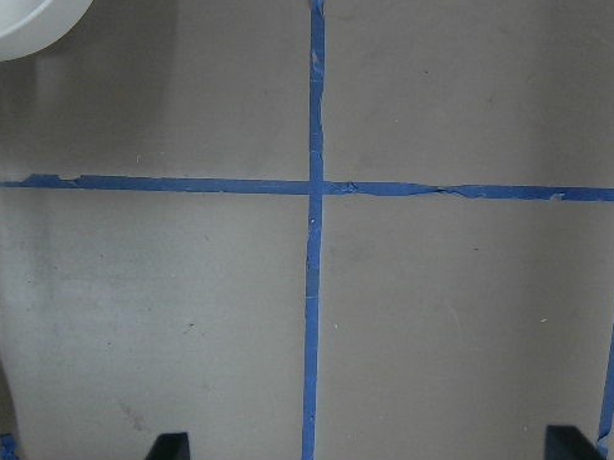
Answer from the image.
Operator: Need depth of the point at (413, 64) from the camera. I need it in inches.
Robot: Approximately 16.3 in
Operator: How far does the camera sit from the point at (40, 221)? I need it in inches.
Robot: Approximately 17.6 in
Operator: More than 9.6 in between the camera and the point at (599, 411)?
Robot: Yep
Operator: Looking at this photo, what's the depth of the point at (28, 62)? I need it in inches.
Robot: Approximately 16.7 in
Operator: How far does the camera sit from the point at (229, 278)? I need it in inches.
Robot: Approximately 17.7 in
Operator: The point at (593, 64) is how far from the camera? I need it in inches.
Robot: Approximately 16.1 in
